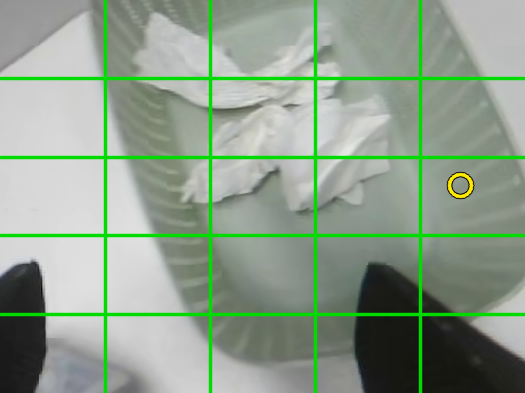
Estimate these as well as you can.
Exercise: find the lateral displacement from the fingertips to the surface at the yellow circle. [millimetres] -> Should be 133 mm to the right.
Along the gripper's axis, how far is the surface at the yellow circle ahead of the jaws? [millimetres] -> 160 mm forward.
